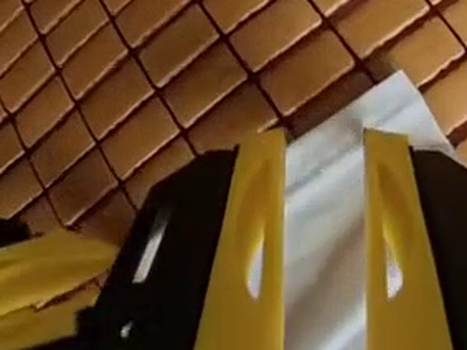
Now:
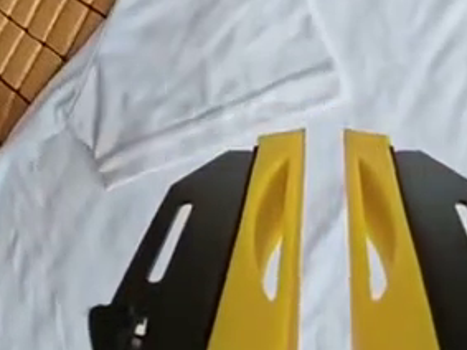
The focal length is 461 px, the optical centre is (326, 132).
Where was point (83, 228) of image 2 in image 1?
out of view
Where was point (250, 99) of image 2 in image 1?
out of view
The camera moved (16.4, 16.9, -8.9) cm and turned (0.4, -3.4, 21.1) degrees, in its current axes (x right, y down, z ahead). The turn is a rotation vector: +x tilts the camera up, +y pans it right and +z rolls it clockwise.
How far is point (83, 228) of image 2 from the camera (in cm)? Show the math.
In image 1: out of view, so can't triangulate
Depth ≈ 28.7 cm
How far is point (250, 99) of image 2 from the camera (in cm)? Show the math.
In image 1: out of view, so can't triangulate
Depth ≈ 26.8 cm
